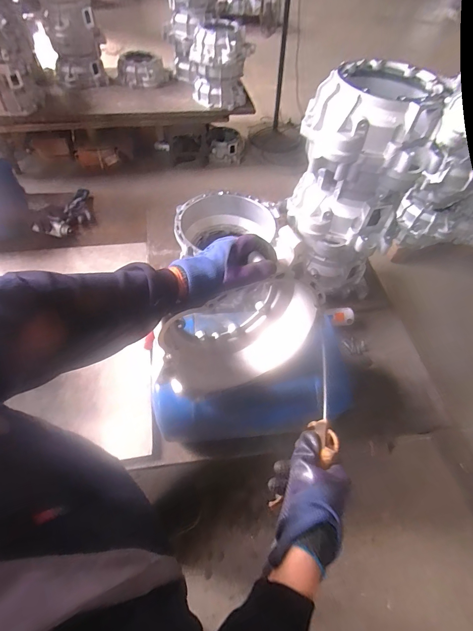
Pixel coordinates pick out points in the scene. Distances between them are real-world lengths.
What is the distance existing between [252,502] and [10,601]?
3.724 ft

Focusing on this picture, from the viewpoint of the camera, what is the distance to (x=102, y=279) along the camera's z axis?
382mm

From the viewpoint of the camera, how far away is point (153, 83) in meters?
2.119

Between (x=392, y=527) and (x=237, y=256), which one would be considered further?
(x=392, y=527)

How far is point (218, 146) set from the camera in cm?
233.7

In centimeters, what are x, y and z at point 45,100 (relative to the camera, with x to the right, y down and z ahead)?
(-121.7, -137.2, 211.7)

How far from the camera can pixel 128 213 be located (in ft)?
4.659

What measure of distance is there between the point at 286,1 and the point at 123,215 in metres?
1.684

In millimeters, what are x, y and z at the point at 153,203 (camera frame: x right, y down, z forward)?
(-362, -484, 1439)

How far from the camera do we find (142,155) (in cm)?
244.2

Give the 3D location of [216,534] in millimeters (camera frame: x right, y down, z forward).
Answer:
(-69, 745, 1128)

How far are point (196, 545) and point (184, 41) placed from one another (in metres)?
2.579

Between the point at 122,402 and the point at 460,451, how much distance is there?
1360mm

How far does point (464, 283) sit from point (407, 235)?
414mm

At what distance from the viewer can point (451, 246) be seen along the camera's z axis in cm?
191.7

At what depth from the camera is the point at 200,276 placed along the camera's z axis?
0.462 meters

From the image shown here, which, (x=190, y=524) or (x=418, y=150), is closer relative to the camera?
(x=418, y=150)

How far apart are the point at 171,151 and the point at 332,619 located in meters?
2.653

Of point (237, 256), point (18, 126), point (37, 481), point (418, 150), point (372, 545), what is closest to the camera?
point (37, 481)

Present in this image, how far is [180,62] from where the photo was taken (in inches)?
84.35

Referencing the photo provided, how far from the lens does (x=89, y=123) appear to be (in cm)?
198.4

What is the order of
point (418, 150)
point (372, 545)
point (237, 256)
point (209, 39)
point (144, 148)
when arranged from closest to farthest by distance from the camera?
point (237, 256) < point (418, 150) < point (372, 545) < point (209, 39) < point (144, 148)

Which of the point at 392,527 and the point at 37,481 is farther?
the point at 392,527
